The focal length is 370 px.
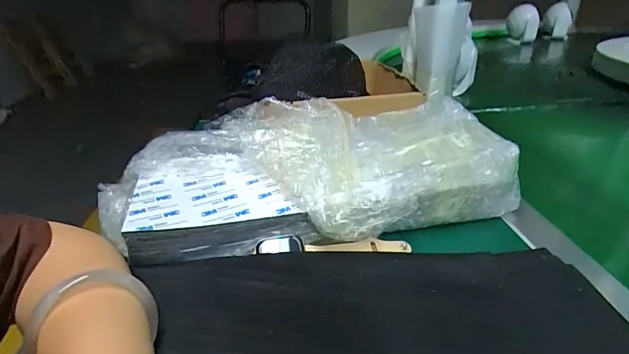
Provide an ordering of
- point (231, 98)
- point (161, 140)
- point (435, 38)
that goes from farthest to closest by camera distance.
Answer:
point (435, 38) → point (231, 98) → point (161, 140)

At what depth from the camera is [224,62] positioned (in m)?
0.375

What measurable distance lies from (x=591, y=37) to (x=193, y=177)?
191.1cm

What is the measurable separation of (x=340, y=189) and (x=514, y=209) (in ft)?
0.590

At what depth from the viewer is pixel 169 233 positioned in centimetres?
29.3

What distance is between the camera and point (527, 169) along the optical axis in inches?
28.76

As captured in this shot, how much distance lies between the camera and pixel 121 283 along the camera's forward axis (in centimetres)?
21.8

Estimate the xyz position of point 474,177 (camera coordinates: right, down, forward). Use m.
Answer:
(0.140, 0.000, 0.326)

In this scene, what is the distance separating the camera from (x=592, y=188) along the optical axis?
71.2 centimetres

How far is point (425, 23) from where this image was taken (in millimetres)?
492

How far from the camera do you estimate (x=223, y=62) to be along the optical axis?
0.375 meters

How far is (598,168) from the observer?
0.700 metres

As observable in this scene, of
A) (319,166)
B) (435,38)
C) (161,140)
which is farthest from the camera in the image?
(435,38)

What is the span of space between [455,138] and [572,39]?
1.689 meters

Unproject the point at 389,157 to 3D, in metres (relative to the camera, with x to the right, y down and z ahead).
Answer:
(0.073, -0.019, 0.363)

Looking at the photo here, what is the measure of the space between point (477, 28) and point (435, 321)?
1402 mm

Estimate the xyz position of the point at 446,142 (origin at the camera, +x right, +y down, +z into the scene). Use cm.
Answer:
(12.9, -3.4, 36.4)

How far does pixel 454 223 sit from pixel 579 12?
1.732 meters

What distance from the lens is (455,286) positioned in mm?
297

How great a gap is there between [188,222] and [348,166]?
0.148 meters

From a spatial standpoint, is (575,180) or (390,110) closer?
(390,110)

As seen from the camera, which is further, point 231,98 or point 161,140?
point 231,98

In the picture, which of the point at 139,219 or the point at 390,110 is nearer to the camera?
the point at 139,219
